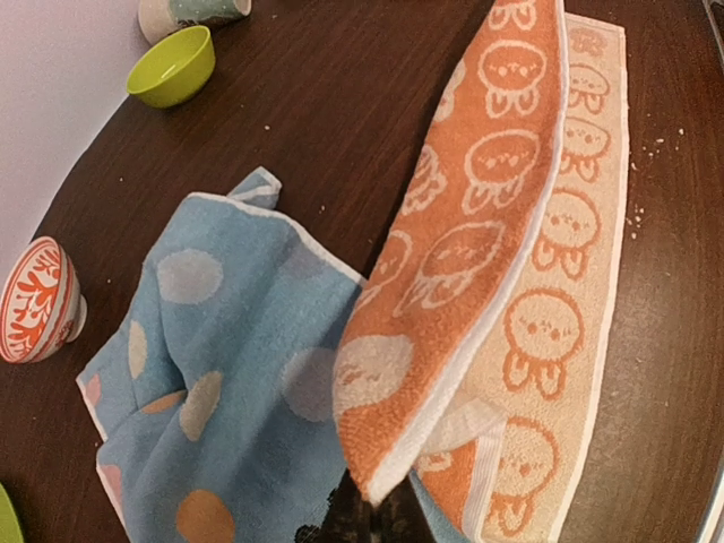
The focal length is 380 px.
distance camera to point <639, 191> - 22 cm
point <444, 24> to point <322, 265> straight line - 29 cm
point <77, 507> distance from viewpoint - 22 cm
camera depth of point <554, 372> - 19 cm
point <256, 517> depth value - 20 cm
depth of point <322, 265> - 25 cm
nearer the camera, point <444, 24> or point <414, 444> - Point <414, 444>
